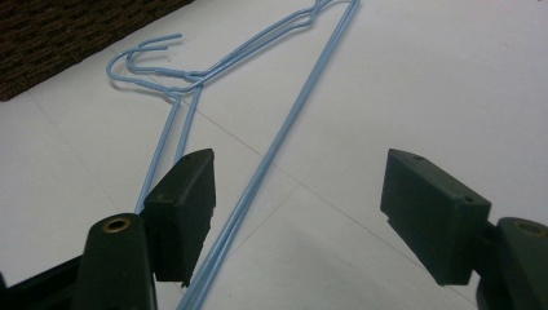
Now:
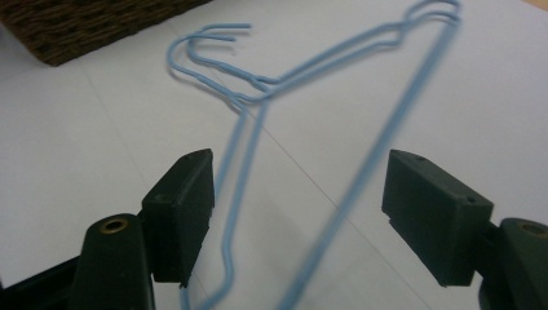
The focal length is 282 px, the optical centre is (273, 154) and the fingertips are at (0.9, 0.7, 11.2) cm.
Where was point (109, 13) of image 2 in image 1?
[51, 45]
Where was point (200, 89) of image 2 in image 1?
[140, 92]
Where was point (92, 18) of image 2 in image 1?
[35, 52]
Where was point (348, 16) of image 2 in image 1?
[267, 11]
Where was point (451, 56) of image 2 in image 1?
[356, 25]
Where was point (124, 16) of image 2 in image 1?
[66, 46]
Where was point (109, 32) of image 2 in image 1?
[53, 63]
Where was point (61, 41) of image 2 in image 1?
[8, 76]
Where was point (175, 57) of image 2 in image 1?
[115, 71]
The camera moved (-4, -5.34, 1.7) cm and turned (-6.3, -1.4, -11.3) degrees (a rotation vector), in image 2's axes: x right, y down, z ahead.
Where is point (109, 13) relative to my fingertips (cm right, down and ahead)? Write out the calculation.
In image 1: (51, 45)
Lens distortion: small
With the camera's turn undone = (51, 45) rotated by (6.3, 1.4, 11.3) degrees = (79, -33)
Shift in y = -33 - 13 = -46 px
Pixels from centre = -33 - 154 = -187 px
Depth = (focal length × move down - pixels from centre × move ahead) / shift = (282 × (-5.34) - (-187) × 1.7) / (-46) = (-1505.88 - (-317.9)) / (-46) = -1187.98 / (-46) = 25.8 cm
Right of the camera ≈ -15.2 cm
Down from the camera ≈ -13.0 cm
From the fingertips = (right, down, depth) - fingertips = (-15.2, -13.0, 25.8) - (0.9, 0.7, 11.2) = (-16.1, -13.7, 14.6) cm
Between the fingers? no
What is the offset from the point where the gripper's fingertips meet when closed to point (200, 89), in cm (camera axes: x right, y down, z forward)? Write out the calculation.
In image 1: (140, 92)
Lens distortion: small
With the camera's turn undone = (140, 92) rotated by (6.3, 1.4, 11.3) degrees = (162, 34)
Shift in y = 34 - 89 = -55 px
Pixels from centre = 34 - 154 = -120 px
Depth = (focal length × move down - pixels from centre × move ahead) / shift = (282 × (-5.34) - (-120) × 1.7) / (-55) = (-1505.88 - (-204)) / (-55) = -1301.88 / (-55) = 23.7 cm
Right of the camera = (x - centre x) × depth / focal length = (200 - 273) × 23.7 / 282 = -6.1 cm
Down from the camera = (y - centre y) × depth / focal length = (89 - 154) × 23.7 / 282 = -5.5 cm
From the fingertips = (right, down, depth) - fingertips = (-6.1, -5.5, 23.7) - (0.9, 0.7, 11.2) = (-7.0, -6.2, 12.5) cm
Between the fingers? no
